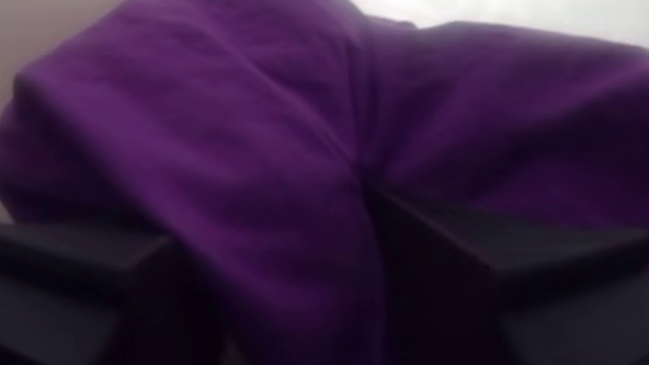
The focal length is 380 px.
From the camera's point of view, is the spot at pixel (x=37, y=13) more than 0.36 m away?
No

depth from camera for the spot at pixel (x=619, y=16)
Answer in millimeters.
341 mm

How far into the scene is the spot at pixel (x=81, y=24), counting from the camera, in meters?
0.187 m

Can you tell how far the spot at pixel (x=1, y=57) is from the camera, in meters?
0.165 m

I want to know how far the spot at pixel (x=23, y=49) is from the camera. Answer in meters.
0.170 m

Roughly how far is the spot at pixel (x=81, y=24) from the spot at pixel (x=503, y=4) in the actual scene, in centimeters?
45.5 cm

